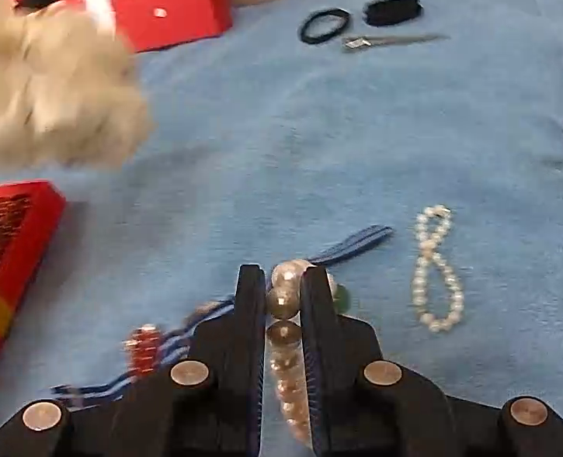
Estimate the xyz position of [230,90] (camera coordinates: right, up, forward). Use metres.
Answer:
(-0.045, 0.120, 0.403)

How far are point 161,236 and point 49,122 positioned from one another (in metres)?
0.171

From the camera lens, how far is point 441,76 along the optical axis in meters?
0.319

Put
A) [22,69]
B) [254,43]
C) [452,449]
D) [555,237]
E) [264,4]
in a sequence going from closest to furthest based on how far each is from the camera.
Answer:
[452,449]
[22,69]
[555,237]
[254,43]
[264,4]

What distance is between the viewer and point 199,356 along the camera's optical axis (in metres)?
0.088

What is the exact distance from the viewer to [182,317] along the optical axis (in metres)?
0.276

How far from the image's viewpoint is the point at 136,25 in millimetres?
523

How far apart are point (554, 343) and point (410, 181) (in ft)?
0.425

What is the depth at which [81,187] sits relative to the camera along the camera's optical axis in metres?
0.404

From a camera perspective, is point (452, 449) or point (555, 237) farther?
point (555, 237)

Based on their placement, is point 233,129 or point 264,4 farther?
point 264,4

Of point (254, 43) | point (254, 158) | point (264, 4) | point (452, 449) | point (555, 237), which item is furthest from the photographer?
point (264, 4)

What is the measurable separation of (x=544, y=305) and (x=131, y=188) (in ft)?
1.005

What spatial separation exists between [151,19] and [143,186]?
10.24 inches

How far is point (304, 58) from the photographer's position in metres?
0.388

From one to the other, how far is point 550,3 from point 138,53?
0.468 m

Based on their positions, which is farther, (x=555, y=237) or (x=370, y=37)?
(x=370, y=37)

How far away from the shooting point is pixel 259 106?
37.0 centimetres

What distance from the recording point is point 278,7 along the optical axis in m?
0.502

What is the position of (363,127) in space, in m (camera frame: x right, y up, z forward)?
(0.056, 0.068, 0.316)

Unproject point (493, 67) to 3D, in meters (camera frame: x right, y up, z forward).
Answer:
(0.152, 0.110, 0.302)

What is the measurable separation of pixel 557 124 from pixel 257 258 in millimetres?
201

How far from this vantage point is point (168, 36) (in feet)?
1.694
